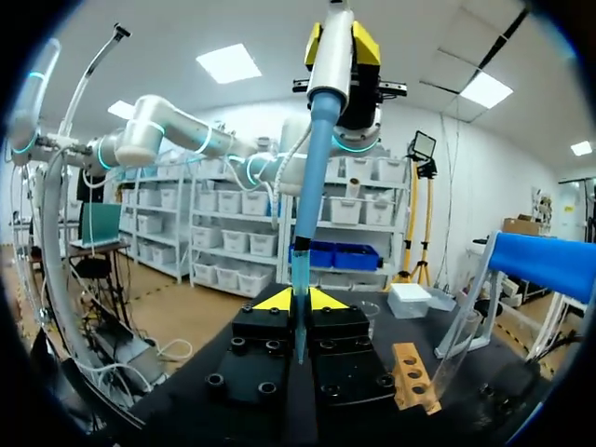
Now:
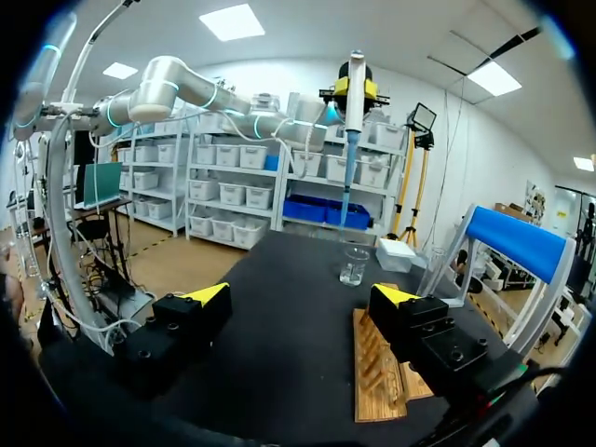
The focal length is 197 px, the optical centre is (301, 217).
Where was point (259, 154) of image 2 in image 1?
[261, 200]
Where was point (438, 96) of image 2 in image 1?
[434, 121]
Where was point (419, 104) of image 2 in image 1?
[418, 132]
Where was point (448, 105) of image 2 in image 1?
[445, 129]
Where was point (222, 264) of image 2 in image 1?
[225, 313]
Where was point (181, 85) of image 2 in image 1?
[167, 126]
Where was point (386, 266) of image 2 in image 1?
[399, 314]
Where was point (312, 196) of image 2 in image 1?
[318, 241]
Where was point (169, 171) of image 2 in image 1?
[173, 217]
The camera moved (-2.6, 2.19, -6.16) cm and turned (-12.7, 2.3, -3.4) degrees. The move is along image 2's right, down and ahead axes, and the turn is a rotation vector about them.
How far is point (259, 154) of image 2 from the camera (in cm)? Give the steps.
In image 1: (261, 200)
Lens distortion: small
With the camera's turn undone = (261, 200) rotated by (12.7, -2.3, 3.4) degrees = (253, 151)
Disparity in x = 253 − 259 = -6 px, too small to triangulate
Depth by eye ≈ 185.0 cm
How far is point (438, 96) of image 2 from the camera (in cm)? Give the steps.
In image 1: (434, 121)
Lens distortion: too large to triangulate
Depth by eye ≈ 185.4 cm
